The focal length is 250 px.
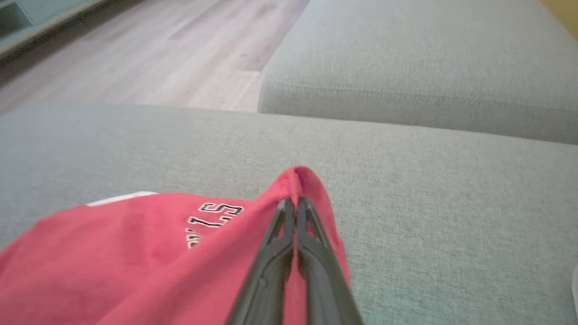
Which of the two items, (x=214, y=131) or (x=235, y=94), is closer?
(x=214, y=131)

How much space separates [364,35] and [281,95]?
17.6cm

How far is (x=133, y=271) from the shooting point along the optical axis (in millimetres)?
130

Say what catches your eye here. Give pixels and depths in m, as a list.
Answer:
- garment (118, 258): 0.137 m

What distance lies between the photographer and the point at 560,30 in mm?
435

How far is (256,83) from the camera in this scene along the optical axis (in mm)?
1071

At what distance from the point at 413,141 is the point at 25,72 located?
2139 millimetres

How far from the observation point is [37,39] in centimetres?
177.4

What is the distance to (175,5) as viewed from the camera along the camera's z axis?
1960mm

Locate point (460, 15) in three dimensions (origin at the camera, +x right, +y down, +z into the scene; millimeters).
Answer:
(303, -260, 453)

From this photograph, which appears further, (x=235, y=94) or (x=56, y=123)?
(x=235, y=94)

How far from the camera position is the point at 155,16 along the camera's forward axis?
1.856m

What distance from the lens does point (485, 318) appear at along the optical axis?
131 millimetres

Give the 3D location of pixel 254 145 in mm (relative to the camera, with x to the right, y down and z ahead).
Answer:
(-36, -17, 263)

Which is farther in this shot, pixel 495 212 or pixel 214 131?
pixel 214 131

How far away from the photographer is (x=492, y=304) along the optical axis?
0.446 ft

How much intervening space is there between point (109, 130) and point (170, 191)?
16.0 centimetres

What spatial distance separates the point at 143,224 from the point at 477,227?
0.228 metres
